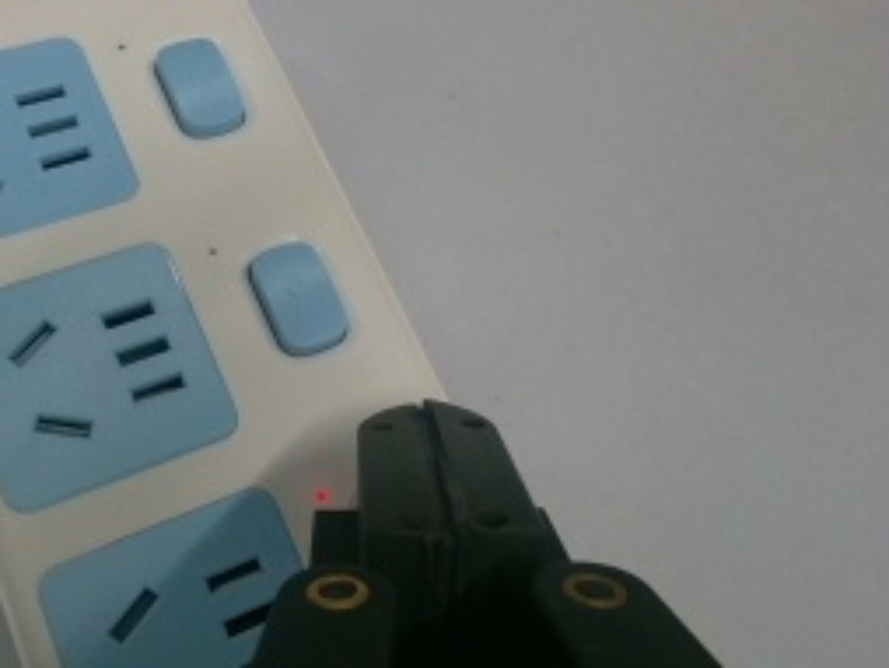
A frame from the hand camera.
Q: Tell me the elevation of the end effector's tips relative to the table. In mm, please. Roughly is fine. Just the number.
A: 31
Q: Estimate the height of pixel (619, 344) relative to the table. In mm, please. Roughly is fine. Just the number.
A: 0
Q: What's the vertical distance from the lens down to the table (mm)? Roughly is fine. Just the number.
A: 139
